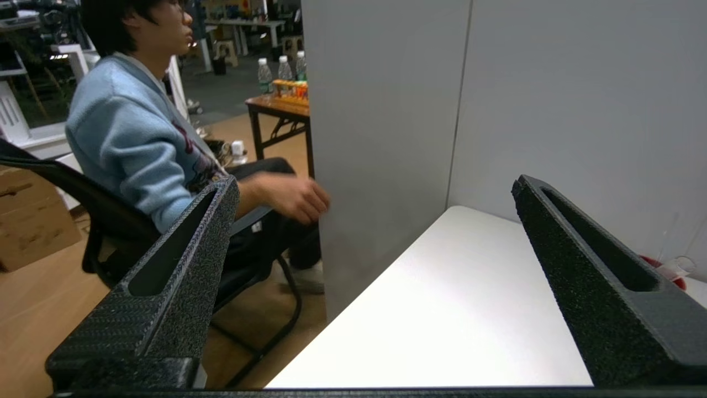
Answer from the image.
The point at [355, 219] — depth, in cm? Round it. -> Approx. 106 cm.
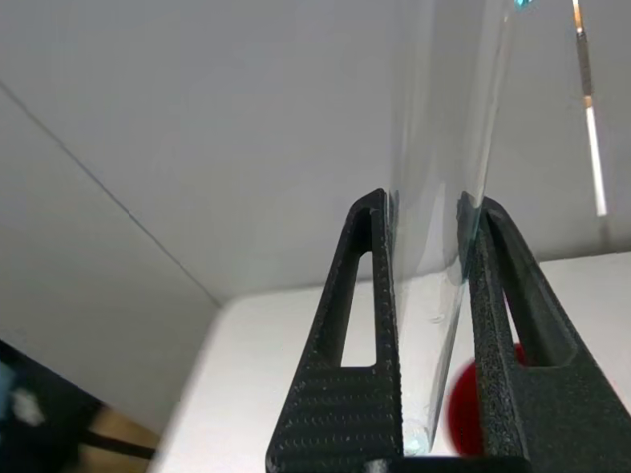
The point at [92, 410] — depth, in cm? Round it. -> Approx. 109 cm.
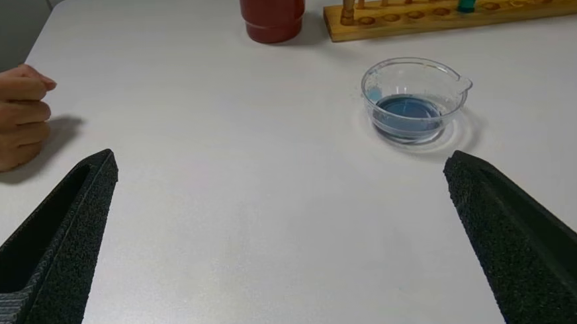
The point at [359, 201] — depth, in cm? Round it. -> Approx. 35 cm.
